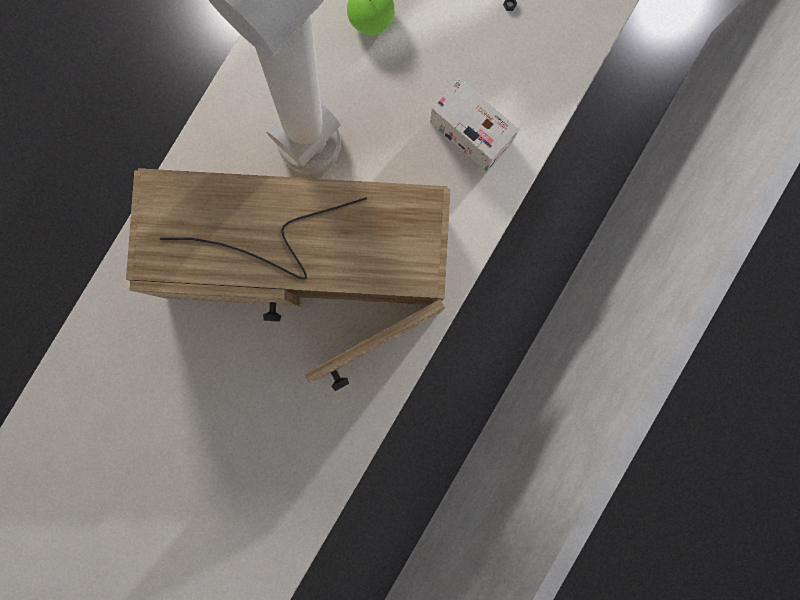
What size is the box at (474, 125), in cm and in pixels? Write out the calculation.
Actual size ≈ 12.4 cm
Edges: (442, 98), (503, 150)
Size in the image = √((503 - 442)² + (150 - 98)²) = 80 px
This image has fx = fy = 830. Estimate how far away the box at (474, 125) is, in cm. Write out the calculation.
Distance = focal length × actual size / size in the image = 830 × 12.4 / 80 = 128.7 cm
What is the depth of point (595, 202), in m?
2.085
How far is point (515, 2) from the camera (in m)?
1.353
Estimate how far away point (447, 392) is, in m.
2.057
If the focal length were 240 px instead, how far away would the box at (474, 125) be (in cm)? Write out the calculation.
Distance = focal length × actual size / size in the image = 240 × 12.4 / 80 = 37.2 cm
